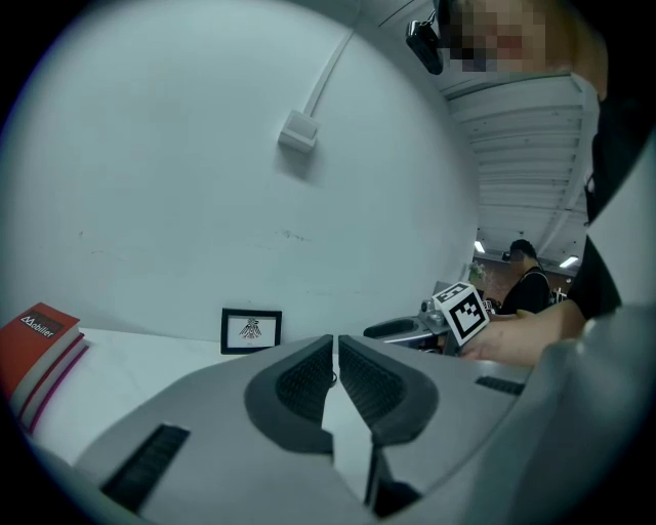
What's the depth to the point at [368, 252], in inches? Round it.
21
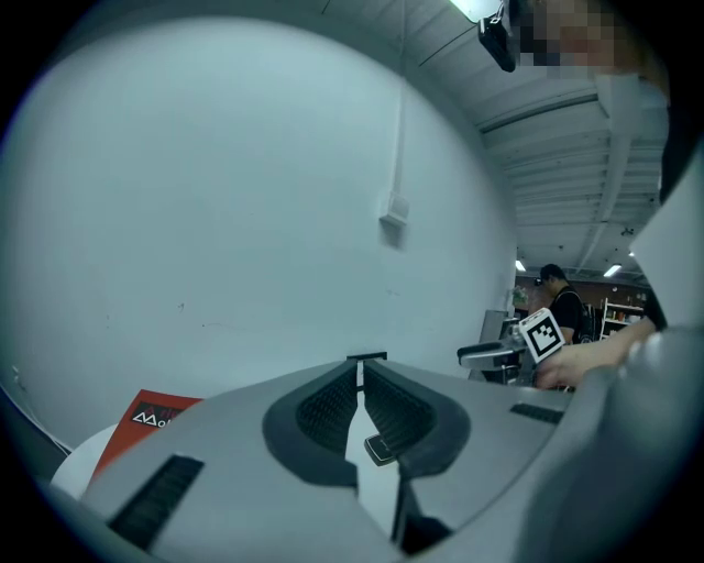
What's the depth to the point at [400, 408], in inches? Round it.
3
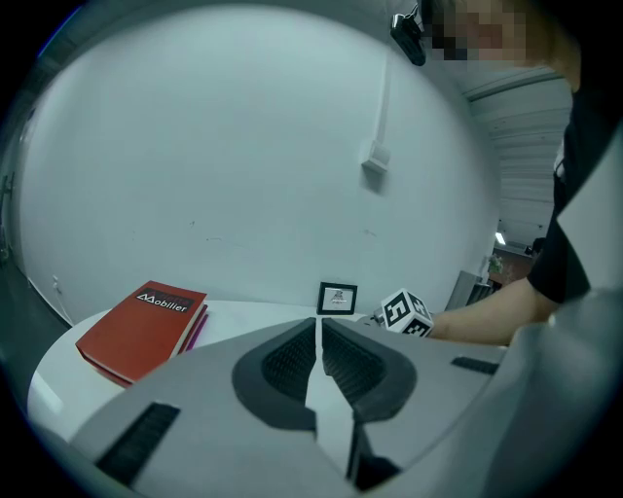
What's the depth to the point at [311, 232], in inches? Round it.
18
